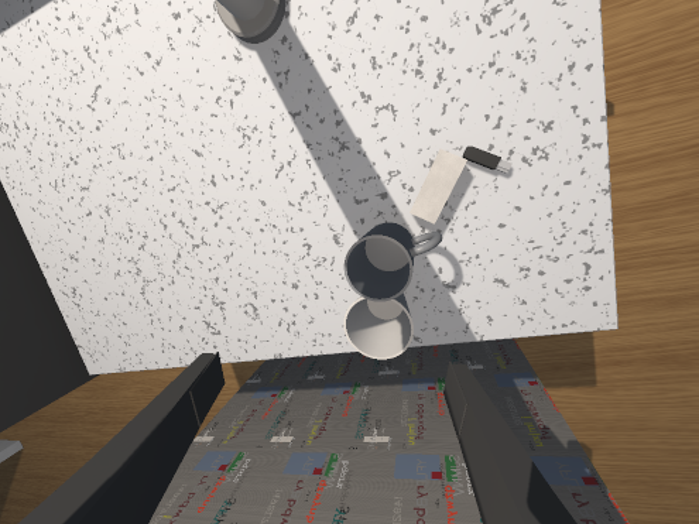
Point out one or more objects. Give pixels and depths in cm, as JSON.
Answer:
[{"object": "plug", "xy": [486, 158], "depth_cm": 33.4}, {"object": "cup", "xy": [379, 326], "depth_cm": 41.1}, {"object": "block", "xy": [438, 185], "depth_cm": 34.0}, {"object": "mug", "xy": [386, 260], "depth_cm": 40.4}]

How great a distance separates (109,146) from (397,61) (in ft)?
1.581

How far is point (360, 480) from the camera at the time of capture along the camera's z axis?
61.5 cm

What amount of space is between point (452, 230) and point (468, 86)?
6.81 inches

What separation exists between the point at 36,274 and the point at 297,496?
0.713m

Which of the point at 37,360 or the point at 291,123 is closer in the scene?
the point at 291,123

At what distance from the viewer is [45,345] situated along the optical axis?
578 millimetres

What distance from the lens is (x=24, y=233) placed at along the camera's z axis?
575mm

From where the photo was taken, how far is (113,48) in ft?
1.408

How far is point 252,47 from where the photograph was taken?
38.0cm

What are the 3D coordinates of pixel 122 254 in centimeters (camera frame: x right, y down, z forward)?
(-42.0, -1.4, 52.8)

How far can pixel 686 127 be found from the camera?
0.773 m

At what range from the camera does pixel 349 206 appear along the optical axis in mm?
402

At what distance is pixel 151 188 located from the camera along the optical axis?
475mm

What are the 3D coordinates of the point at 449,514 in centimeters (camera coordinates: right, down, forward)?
(18.4, 45.8, 51.1)

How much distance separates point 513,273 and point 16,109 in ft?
2.838

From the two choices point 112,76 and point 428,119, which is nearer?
point 428,119

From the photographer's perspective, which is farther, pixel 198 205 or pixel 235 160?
pixel 198 205
